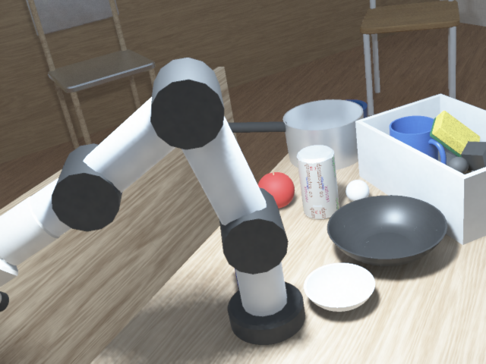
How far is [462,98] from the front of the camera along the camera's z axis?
299.7cm

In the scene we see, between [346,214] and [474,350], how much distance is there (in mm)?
327

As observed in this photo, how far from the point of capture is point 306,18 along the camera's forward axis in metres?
3.815

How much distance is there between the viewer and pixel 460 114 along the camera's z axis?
114.1cm

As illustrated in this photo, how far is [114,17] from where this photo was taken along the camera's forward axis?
9.819ft

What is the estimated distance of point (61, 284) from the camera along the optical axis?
3.815 ft

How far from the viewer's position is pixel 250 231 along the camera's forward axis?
2.398ft

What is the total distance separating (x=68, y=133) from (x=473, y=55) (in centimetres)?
242.1

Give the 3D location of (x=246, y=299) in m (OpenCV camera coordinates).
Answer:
(0.005, 0.162, 0.810)

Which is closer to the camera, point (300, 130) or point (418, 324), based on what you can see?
point (418, 324)

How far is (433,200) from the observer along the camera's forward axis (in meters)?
0.976

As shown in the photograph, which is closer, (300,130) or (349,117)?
(300,130)

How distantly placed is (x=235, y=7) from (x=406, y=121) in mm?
2611

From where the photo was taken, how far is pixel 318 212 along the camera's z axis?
3.476ft

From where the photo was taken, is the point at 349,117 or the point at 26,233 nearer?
the point at 26,233

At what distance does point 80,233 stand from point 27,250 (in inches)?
17.54

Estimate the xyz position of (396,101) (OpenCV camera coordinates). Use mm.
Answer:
(804, -419, 3090)
